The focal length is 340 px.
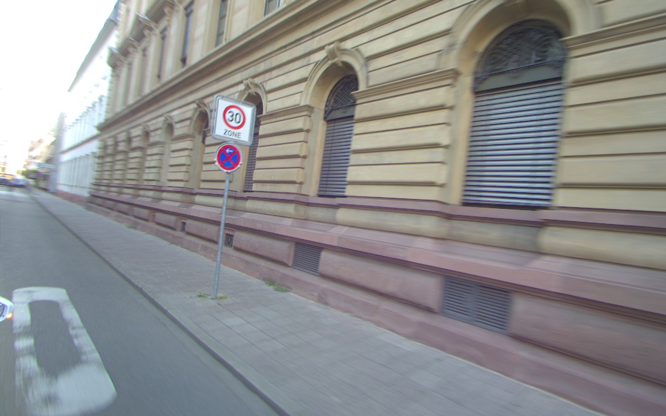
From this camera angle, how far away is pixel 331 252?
5.97 m

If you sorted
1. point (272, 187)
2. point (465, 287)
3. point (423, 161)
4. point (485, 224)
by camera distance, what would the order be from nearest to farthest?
1. point (465, 287)
2. point (485, 224)
3. point (423, 161)
4. point (272, 187)

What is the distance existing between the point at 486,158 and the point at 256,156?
6.42 metres

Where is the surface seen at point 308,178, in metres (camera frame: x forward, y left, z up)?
(7.36, 0.57, 0.82)

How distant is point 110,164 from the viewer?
851 inches

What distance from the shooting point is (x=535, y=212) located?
13.6 ft

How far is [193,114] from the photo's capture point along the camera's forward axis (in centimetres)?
1191

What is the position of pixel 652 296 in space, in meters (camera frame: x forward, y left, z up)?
(2.96, -2.75, -0.66)

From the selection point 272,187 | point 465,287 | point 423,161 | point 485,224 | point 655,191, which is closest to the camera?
point 655,191

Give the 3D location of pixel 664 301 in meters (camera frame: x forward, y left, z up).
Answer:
(2.91, -2.81, -0.69)

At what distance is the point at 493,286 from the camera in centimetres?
404

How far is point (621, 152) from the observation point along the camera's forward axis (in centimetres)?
341

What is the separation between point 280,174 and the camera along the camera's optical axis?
7.58 metres

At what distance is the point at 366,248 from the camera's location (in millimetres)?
5312

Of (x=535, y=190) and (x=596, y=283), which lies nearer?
(x=596, y=283)

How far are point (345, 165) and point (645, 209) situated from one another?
15.2ft

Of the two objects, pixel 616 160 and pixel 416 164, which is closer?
pixel 616 160

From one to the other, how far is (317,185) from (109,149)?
2070 centimetres

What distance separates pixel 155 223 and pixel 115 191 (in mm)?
8491

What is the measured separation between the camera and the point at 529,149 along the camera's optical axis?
4.41 metres

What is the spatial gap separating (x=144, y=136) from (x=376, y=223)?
15457 mm

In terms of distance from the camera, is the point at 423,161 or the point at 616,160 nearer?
the point at 616,160

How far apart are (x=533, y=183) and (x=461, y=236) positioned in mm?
1111
